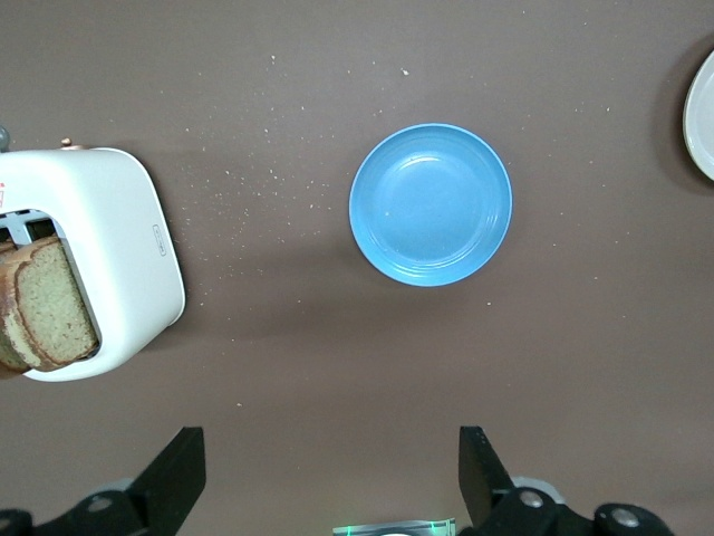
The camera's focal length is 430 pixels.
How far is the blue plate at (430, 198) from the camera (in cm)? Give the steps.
Actual size: about 19.7 cm
Opposite edges: (349, 205), (511, 205)
Apparent size = 511 - 349 = 162 px
Depth = focal length * actual size / apparent size = 430 * 19.7 / 162 = 52.3 cm
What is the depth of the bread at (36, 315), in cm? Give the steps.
Actual size: about 10.0 cm
Opposite edges: (13, 254), (56, 368)
Apparent size = sqrt((56 - 13)^2 + (368 - 254)^2) = 122 px
Depth = focal length * actual size / apparent size = 430 * 10.0 / 122 = 35.2 cm
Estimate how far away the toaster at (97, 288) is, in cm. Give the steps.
Actual size: about 22.2 cm
Opposite edges: (73, 148), (111, 369)
Apparent size = sqrt((111 - 73)^2 + (369 - 148)^2) = 224 px
Depth = focal length * actual size / apparent size = 430 * 22.2 / 224 = 42.6 cm
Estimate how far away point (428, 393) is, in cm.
62.0
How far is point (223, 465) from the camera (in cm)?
64.6
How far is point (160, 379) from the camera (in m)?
0.605
